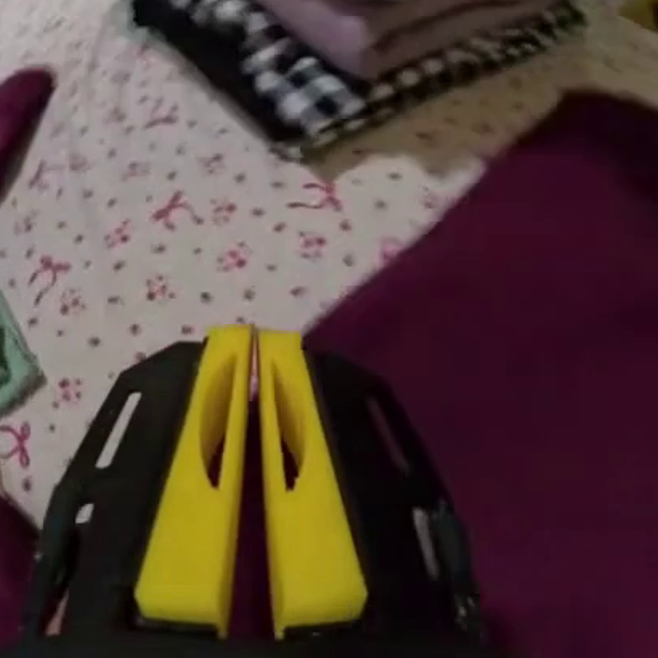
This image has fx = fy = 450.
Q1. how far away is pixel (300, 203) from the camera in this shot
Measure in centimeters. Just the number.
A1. 24.4

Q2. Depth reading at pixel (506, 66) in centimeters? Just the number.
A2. 30.0

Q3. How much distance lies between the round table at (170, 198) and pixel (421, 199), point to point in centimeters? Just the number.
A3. 14.3

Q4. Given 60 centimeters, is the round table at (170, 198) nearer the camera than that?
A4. yes

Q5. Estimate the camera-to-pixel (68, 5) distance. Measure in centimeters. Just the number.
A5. 31.6

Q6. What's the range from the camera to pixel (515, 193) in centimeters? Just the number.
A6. 24.8

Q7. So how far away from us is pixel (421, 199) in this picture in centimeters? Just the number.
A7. 25.1

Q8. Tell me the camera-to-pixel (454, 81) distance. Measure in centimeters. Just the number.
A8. 27.8

